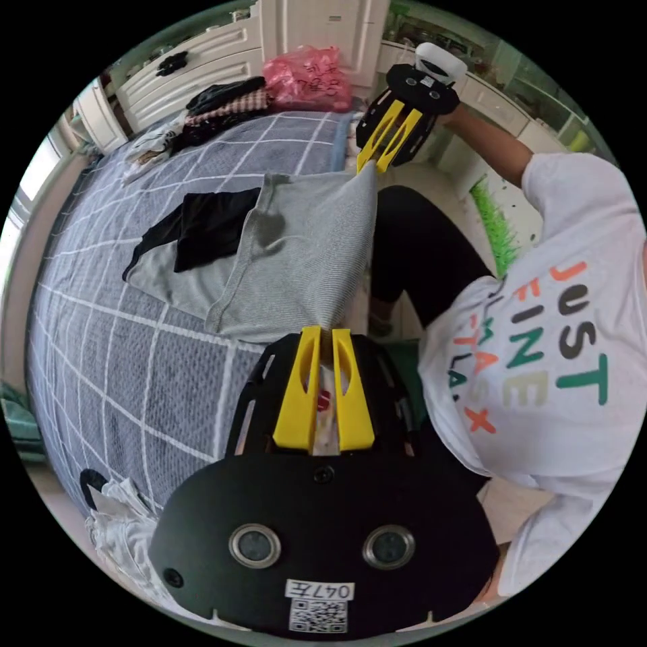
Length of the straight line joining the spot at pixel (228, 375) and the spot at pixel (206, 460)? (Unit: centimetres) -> 14.9cm
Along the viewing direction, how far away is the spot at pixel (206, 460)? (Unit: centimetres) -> 21.5cm
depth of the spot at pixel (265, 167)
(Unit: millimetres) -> 343mm
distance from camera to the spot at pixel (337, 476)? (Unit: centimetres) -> 4.6cm
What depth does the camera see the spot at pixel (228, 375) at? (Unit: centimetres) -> 24.6cm
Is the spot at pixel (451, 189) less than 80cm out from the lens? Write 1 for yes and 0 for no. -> 0
